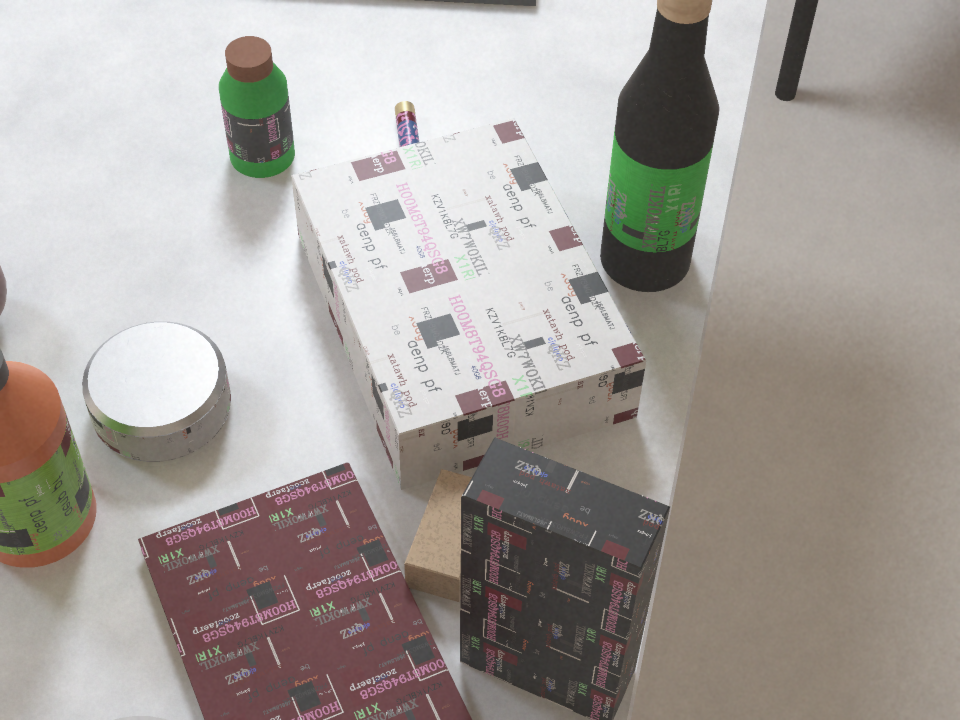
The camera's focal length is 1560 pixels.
Check whether the distance from the camera to the battery near (406, 123) exceeds 80cm.
Answer: yes
Given the box near (439, 541) and the point at (125, 19), return the one farther from the camera.
Answer: point at (125, 19)
please estimate depth for the bottle near (256, 109)
Answer in centimetres. Digits only.
Answer: 102.0
Is the point at (498, 343) more than 60cm from where the picture was taken?
Answer: yes
Of the point at (848, 166) and the point at (214, 226), which sits deeper in the scene?
Answer: point at (848, 166)
which one is more distant the point at (458, 564) or the point at (625, 257)
Answer: point at (625, 257)
Find the depth of the point at (364, 277). Answer in centimetres. Digits only.
Answer: 94.4
